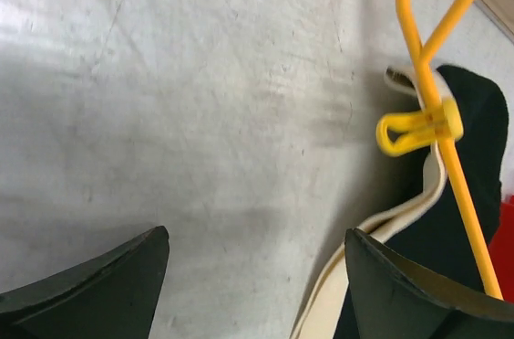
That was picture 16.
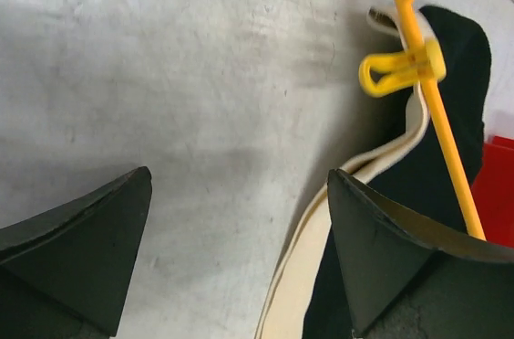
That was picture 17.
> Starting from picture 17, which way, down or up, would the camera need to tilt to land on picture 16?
Up.
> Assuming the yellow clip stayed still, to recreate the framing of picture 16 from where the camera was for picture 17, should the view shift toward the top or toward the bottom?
Toward the top.
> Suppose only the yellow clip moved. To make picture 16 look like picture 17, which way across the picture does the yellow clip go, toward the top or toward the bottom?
Toward the top.
